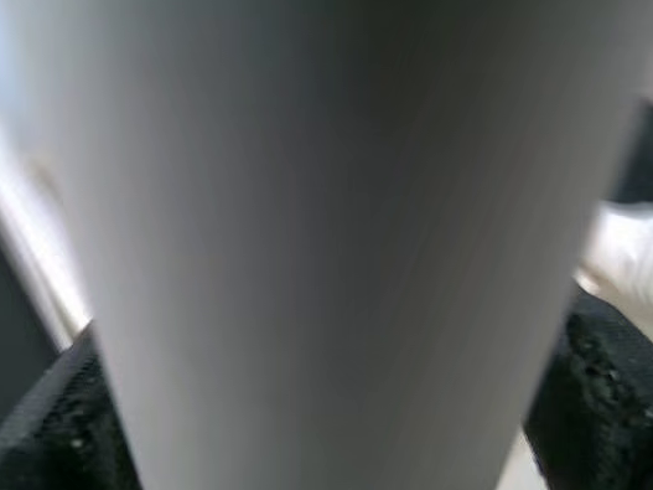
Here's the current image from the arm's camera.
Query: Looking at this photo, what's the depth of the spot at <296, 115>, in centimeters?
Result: Roughly 4.9 centimeters from the viewpoint.
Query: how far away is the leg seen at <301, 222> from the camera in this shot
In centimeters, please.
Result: The leg seen at <301, 222> sits about 5.2 centimeters away.
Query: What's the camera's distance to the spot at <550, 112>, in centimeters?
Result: I'd say 5.0 centimeters.
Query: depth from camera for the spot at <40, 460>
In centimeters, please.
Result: I'd estimate 5.7 centimeters.
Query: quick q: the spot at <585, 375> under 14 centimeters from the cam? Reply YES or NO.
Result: YES
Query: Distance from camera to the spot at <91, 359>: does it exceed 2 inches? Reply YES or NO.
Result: YES
